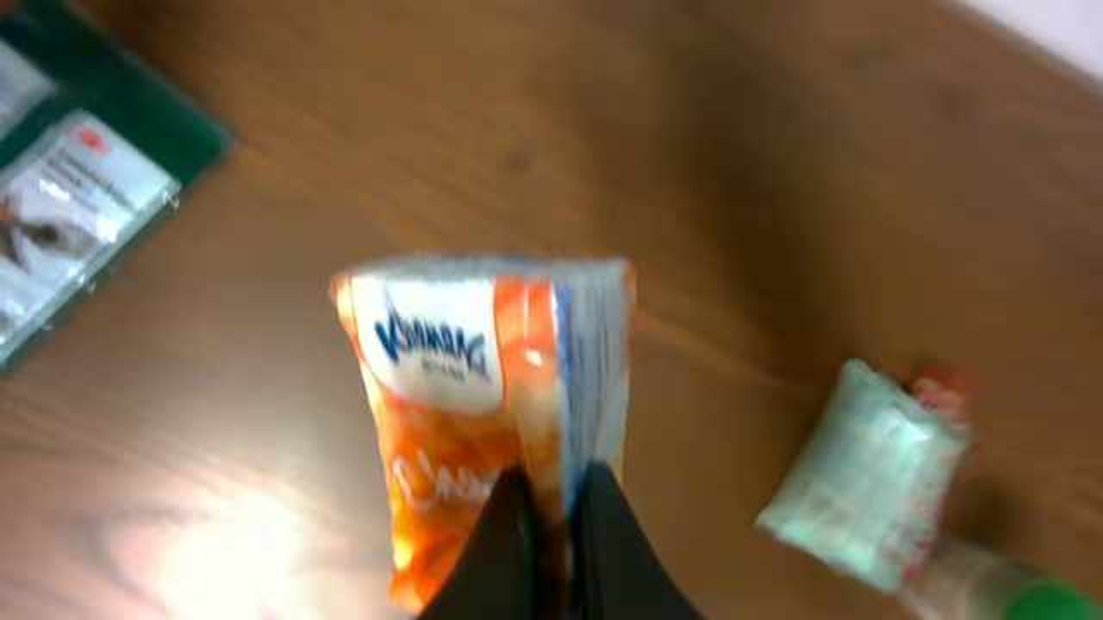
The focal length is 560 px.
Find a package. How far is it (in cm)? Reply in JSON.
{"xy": [855, 502], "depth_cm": 38.0}
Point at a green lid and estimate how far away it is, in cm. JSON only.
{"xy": [1043, 595], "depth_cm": 34.5}
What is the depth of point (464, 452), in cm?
9.2
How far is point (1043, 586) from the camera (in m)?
0.349
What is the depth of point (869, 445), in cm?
38.4
